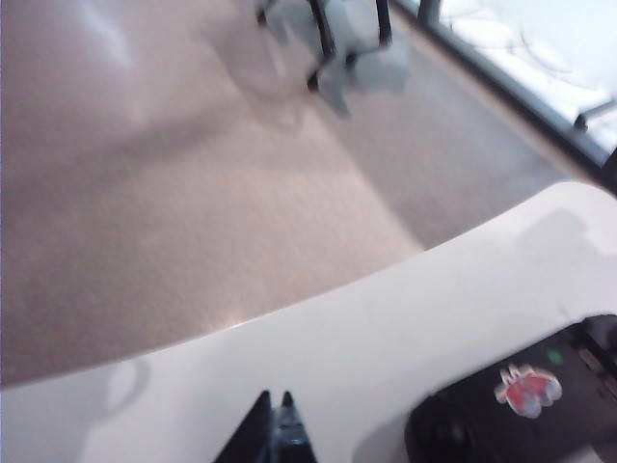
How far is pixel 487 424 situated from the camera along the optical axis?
31.1cm

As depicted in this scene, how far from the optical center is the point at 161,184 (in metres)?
1.414

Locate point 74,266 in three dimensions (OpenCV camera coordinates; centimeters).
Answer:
(-66.9, 9.4, 121.6)

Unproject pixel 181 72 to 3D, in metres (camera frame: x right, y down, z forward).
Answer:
(-0.551, -0.653, 1.795)

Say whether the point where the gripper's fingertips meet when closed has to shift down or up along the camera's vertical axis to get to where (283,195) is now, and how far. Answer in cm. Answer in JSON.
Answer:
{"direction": "up", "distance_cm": 15.8}

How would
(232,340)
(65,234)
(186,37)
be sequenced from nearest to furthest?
(232,340), (65,234), (186,37)

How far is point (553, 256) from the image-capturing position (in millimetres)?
437

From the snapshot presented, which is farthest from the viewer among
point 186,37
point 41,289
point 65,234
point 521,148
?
point 186,37

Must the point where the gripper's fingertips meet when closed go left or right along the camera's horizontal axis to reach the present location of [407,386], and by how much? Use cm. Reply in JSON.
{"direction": "right", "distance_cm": 8.2}

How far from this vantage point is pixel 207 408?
0.338 metres

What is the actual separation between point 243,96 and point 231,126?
186mm

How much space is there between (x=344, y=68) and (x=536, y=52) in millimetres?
736

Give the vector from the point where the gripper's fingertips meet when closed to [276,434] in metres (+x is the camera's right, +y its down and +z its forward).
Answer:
(0.001, 0.002, -0.009)

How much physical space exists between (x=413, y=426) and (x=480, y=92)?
175.8 centimetres

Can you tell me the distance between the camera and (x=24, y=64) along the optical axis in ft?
5.872

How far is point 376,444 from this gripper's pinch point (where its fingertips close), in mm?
267

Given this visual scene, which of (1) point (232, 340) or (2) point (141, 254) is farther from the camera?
(2) point (141, 254)

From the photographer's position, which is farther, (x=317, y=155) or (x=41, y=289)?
(x=317, y=155)

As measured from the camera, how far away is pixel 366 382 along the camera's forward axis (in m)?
0.355

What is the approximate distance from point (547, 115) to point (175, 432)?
1.696 metres

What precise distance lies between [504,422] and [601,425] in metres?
0.070

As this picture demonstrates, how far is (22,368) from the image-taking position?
104.3 centimetres

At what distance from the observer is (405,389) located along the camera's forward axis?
0.353 meters

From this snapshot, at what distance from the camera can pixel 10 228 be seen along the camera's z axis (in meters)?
1.292

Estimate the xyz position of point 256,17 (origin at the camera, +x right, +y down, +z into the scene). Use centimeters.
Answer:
(-28.2, -101.4, 207.5)

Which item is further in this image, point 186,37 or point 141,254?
point 186,37

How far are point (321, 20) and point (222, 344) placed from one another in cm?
135.1
